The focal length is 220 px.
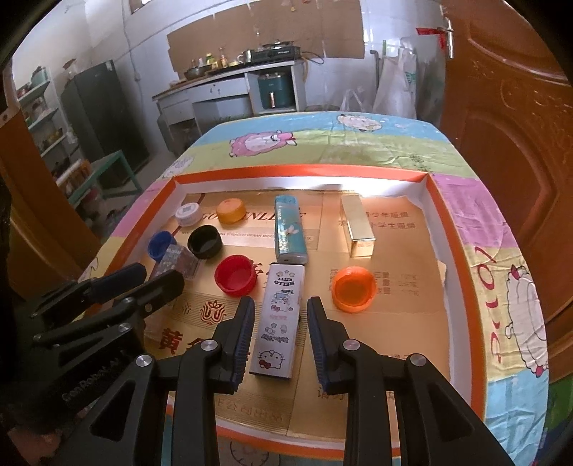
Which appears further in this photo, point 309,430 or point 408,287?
point 408,287

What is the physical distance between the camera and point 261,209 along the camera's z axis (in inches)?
8.78

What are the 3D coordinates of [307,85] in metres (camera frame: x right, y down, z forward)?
(0.200, -1.311, 1.469)

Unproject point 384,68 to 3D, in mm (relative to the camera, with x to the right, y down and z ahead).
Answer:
(649, -1134, 963)

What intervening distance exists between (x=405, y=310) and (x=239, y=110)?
77.51 inches

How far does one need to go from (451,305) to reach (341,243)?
0.338ft

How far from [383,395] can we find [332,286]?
0.097m

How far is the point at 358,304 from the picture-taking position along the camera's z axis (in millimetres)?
132

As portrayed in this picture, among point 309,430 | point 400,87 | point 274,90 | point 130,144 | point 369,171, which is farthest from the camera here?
point 130,144

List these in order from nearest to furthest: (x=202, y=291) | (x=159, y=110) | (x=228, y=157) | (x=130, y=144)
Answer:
1. (x=202, y=291)
2. (x=228, y=157)
3. (x=159, y=110)
4. (x=130, y=144)

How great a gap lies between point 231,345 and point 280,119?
0.469 metres

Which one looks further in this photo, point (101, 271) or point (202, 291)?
point (101, 271)

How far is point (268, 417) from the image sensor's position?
104 millimetres

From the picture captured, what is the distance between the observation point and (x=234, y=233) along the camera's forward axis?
203mm

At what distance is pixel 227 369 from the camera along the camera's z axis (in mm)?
70

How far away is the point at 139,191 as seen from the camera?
1350 millimetres

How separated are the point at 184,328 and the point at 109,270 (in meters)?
0.102

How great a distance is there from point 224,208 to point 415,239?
0.597 ft

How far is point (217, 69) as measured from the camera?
3.759 ft

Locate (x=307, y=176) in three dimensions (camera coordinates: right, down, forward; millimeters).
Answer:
(25, -71, 219)

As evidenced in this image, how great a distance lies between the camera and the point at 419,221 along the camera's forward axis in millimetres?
177

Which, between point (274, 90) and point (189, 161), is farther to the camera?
point (274, 90)

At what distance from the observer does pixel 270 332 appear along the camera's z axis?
0.127 m
